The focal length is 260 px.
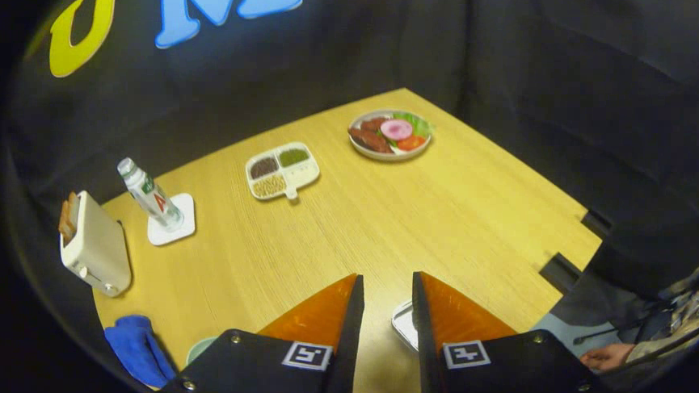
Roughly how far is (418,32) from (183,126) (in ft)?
2.408

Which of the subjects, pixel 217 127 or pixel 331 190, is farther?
pixel 217 127

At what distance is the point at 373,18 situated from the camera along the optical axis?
0.534m

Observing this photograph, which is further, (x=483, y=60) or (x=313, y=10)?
(x=483, y=60)

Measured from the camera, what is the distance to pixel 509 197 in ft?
1.511

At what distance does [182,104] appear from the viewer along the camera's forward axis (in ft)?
1.637

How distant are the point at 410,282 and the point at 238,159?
507 mm

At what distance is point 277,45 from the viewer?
50.3cm

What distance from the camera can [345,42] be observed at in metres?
0.570

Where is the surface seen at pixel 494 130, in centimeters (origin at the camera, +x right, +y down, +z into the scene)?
(48.5, -25.1, 75.1)

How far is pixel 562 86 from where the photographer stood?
0.466m

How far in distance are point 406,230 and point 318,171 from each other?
233 millimetres

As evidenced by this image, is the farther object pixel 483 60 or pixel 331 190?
pixel 483 60

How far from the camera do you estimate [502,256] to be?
0.375 m

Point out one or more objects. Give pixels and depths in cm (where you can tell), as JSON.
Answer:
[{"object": "wooden table", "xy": [386, 222], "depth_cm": 45.7}, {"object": "divided snack tray", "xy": [282, 170], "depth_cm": 55.2}, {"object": "toaster", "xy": [94, 250]}, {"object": "bottle", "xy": [148, 194]}]

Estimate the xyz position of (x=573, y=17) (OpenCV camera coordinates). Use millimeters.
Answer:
(544, -513, 296)

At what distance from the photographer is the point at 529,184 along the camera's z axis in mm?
476

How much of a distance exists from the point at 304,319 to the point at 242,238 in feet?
1.285
